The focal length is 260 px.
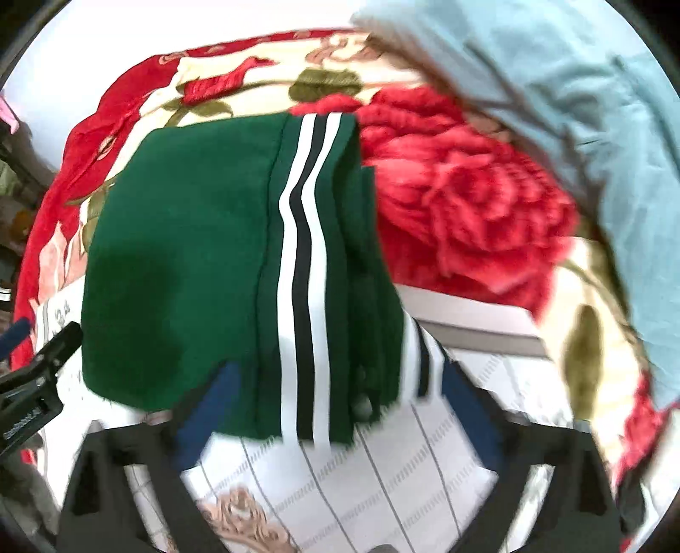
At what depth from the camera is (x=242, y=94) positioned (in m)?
0.314

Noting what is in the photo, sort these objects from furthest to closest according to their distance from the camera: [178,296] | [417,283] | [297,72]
[297,72] → [417,283] → [178,296]

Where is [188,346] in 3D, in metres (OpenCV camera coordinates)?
(-0.094, 0.035, 0.139)

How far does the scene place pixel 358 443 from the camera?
189 millimetres

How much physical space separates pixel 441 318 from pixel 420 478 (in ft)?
0.494

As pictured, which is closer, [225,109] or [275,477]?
[275,477]

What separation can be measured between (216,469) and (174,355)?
0.436ft

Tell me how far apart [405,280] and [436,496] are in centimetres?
21.3

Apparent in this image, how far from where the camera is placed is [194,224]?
0.504ft

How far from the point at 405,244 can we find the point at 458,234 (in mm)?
59

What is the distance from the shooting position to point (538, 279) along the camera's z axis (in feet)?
0.787

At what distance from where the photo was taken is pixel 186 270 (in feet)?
0.485

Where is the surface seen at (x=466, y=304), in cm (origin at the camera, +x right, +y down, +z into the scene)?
(11.8, 1.4, 22.7)

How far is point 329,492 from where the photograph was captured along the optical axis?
0.573ft

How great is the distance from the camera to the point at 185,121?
30.2cm

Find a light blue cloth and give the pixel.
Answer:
(595,128)

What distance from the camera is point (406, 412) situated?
0.197 metres
